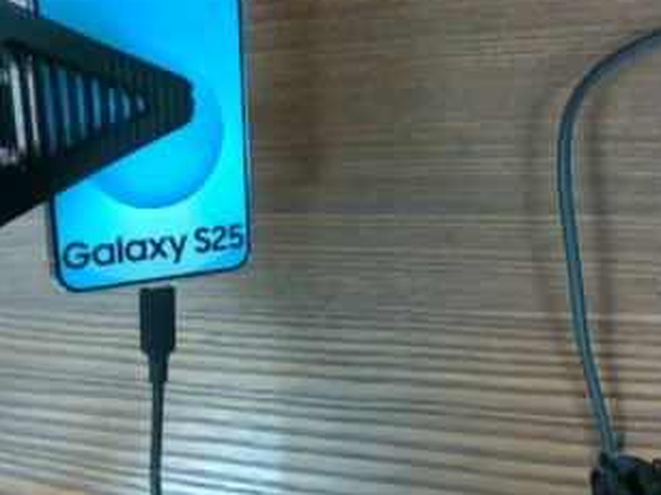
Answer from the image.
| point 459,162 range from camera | 26.0 centimeters |
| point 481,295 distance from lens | 26.7 centimeters |
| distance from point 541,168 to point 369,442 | 12.8 centimeters |
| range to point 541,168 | 25.2 centimeters |
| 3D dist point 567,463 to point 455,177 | 11.4 centimeters |
